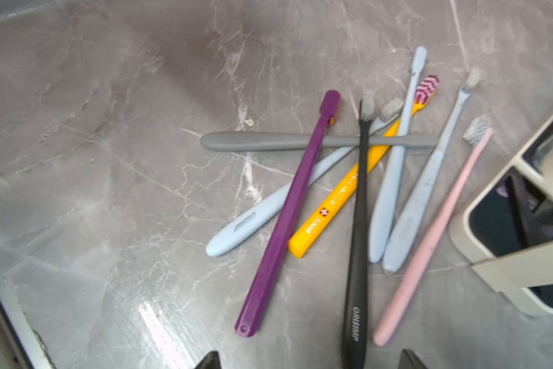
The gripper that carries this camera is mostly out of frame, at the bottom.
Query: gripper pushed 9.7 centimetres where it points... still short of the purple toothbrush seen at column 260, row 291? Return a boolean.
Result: False
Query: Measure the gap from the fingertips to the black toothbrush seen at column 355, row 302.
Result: 7.5 centimetres
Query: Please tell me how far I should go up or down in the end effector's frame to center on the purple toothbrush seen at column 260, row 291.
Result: Down 2.6 centimetres
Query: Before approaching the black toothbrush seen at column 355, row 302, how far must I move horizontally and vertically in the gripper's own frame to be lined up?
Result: Right 2.8 centimetres, then down 3.2 centimetres
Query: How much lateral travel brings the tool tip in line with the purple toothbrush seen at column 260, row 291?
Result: Left 3.3 centimetres
